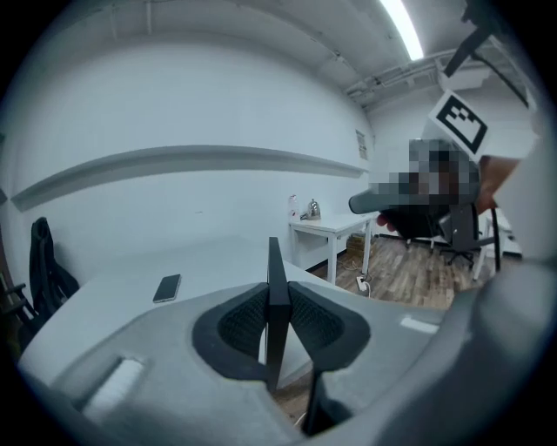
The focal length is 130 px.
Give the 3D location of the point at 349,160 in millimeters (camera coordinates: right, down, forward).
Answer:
(1053, -887, 1756)

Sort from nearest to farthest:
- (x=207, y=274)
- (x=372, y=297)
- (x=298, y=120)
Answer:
(x=207, y=274), (x=372, y=297), (x=298, y=120)

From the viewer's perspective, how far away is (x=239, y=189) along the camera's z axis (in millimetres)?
1090

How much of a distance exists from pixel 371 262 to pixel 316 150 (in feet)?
5.700

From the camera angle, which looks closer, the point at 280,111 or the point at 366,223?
the point at 280,111

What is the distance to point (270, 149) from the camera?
1.062 meters

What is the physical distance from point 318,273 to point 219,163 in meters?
1.674

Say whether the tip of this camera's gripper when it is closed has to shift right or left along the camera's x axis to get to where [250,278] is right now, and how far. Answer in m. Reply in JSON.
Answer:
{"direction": "left", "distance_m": 0.108}

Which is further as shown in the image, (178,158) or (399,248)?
(399,248)

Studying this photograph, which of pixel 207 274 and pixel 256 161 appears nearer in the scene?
pixel 207 274

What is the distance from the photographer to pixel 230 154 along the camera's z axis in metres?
1.016

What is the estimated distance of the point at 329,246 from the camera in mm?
1007

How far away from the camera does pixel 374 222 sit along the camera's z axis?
2.565m

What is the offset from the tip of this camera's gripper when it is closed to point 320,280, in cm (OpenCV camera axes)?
(11.7, 13.5, 26.1)

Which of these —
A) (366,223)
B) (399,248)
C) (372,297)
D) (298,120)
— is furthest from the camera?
(399,248)

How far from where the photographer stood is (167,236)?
803mm

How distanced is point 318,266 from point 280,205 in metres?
1.053

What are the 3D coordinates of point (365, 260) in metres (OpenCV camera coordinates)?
(1.060, 0.512, 1.409)

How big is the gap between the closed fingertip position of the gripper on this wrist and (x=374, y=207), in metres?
0.114

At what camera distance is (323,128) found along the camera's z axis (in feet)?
4.645

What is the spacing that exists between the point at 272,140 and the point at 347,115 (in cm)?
177.7

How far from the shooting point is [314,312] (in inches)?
2.73

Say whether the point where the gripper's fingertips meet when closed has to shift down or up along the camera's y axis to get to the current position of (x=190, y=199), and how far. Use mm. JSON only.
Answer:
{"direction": "up", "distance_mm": 202}

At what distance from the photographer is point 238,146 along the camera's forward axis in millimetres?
928

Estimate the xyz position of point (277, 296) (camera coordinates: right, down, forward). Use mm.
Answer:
(-2, 58, 91)

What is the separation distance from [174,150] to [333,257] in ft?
4.833

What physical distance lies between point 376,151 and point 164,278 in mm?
3651
